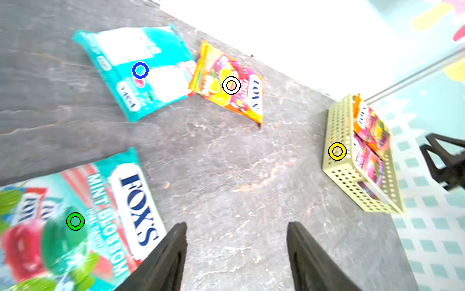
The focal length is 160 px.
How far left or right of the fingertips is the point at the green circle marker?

Around 15.3 cm to the left.

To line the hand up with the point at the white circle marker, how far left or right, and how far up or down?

Adjust 0.6 cm to the left and 3.2 cm up.

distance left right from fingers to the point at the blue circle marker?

Estimate: 13.8 cm to the left.

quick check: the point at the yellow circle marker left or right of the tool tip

The point at the yellow circle marker? right.

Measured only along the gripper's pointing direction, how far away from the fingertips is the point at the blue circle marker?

19.4 cm.

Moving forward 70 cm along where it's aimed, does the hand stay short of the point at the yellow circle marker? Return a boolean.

False

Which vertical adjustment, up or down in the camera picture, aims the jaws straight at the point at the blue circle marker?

Up, in its own frame.

